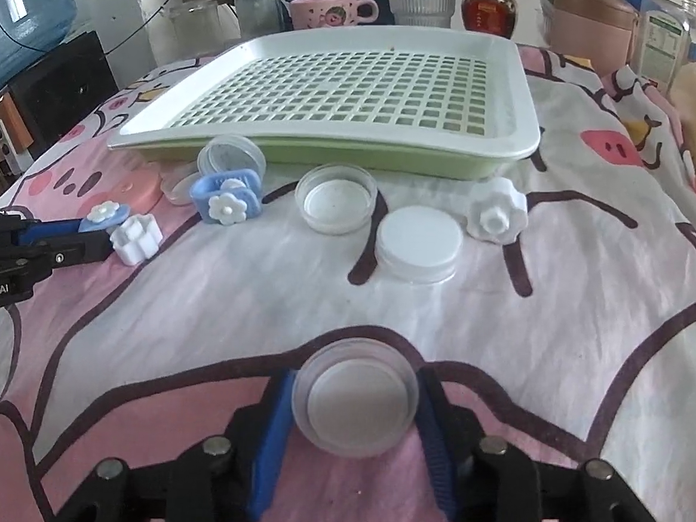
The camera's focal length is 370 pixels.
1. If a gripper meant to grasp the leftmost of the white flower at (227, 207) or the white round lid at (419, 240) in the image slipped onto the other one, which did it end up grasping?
the white round lid
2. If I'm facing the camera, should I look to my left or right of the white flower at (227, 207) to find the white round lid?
left
